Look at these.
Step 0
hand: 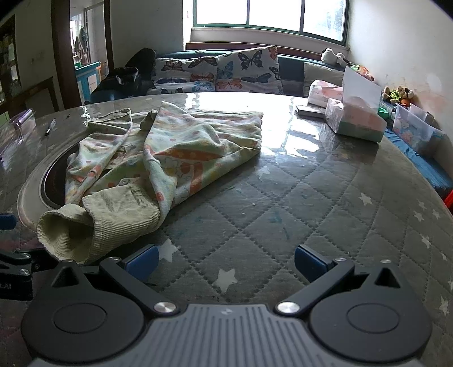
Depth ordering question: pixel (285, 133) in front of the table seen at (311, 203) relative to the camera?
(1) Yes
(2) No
(2) No
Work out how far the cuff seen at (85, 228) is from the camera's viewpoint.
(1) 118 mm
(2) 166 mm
(2) 166 mm
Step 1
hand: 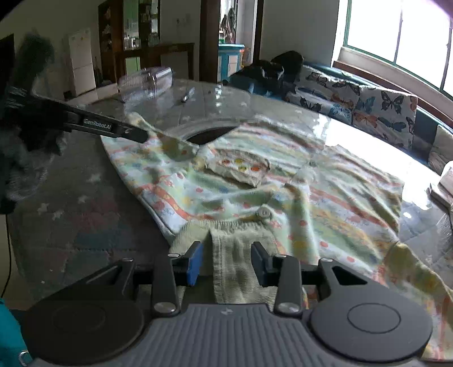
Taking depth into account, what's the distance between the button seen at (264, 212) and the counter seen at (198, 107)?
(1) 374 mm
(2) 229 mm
(1) 374 mm
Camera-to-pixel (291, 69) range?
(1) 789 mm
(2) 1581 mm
(2) 1581 mm
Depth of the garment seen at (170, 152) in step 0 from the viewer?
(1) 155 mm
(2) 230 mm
(2) 230 mm
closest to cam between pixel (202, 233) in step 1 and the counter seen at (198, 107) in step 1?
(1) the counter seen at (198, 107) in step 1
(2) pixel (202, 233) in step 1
(2) pixel (202, 233) in step 1
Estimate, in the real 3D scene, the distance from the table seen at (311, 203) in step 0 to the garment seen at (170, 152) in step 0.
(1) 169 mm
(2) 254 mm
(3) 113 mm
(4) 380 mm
(1) 169 mm
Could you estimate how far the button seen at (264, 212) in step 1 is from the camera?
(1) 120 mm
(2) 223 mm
(2) 223 mm
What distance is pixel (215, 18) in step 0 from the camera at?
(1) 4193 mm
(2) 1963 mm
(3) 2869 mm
(2) 1963 mm
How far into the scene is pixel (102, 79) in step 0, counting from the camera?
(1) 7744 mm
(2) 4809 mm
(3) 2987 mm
(3) 2987 mm
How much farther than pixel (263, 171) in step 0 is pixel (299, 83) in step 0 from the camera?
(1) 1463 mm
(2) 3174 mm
(1) 1463 mm
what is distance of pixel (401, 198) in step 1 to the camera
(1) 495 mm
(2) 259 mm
(2) 259 mm
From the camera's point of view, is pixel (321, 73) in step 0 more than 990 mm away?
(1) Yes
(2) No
(1) Yes
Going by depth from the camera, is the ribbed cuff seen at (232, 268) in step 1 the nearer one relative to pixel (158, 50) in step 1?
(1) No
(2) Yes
(2) Yes
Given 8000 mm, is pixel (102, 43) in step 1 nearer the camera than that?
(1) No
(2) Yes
(2) Yes
